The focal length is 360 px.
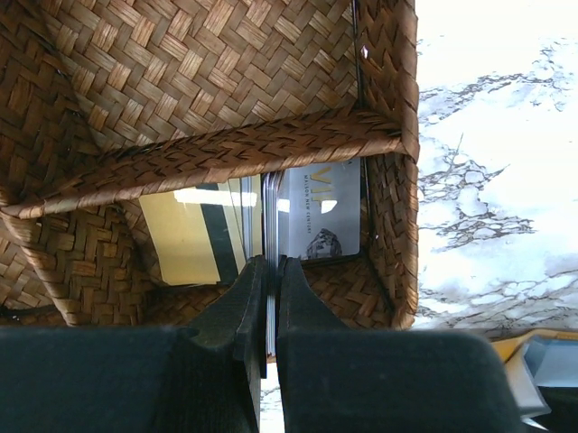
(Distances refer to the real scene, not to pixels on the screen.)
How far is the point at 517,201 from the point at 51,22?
11.14 inches

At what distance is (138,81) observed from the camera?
0.594ft

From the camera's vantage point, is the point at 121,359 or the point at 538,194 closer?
the point at 121,359

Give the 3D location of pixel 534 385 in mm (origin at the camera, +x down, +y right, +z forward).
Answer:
(123, 181, 261)

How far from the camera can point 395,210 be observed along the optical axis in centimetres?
16.0

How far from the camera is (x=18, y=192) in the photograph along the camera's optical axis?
0.453ft

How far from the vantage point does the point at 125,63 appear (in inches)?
6.97

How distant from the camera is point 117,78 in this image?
0.590ft

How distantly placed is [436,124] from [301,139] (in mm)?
96

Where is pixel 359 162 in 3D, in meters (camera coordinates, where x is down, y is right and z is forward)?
(-0.034, 0.040, 0.206)

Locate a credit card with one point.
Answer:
[269,302]

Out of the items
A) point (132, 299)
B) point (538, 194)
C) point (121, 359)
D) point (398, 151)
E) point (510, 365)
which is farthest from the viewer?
point (510, 365)

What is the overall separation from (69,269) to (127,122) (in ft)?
0.270

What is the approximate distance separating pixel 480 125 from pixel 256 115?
130 mm

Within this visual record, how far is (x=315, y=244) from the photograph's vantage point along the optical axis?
8.94 inches

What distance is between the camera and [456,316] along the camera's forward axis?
271 millimetres

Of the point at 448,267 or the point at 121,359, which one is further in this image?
the point at 448,267

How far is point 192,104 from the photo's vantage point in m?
0.188

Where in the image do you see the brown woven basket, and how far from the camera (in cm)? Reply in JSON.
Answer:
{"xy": [226, 149], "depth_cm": 15.5}

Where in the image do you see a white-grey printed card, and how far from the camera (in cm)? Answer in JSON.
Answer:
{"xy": [321, 213], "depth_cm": 21.8}
